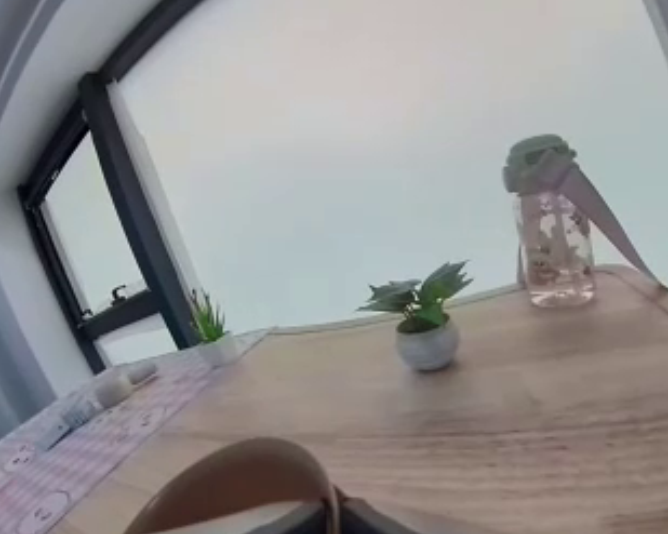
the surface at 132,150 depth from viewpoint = 112.5 centimetres
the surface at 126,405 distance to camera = 49.8 centimetres
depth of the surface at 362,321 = 51.7 centimetres
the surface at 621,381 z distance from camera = 17.9 centimetres
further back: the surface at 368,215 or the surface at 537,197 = The surface at 368,215
